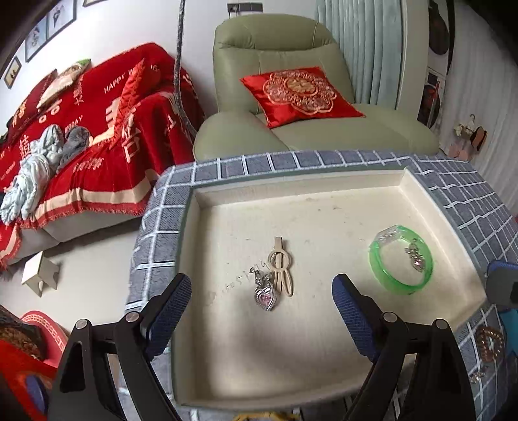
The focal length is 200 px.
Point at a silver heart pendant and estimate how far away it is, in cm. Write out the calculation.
Pixel: (267, 294)
Edges: (257, 304), (275, 290)
Apparent size = sqrt((275 - 257)^2 + (304 - 290)^2) = 23 px
True size: about 1.8 cm
Depth = focal length * true size / apparent size = 200 * 1.8 / 23 = 15.7 cm
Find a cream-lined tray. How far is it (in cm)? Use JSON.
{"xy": [240, 356], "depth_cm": 12.5}
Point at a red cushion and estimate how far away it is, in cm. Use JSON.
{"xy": [297, 94], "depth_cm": 66.1}
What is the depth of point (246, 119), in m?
0.626
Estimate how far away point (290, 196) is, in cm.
23.6
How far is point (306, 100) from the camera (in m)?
0.655
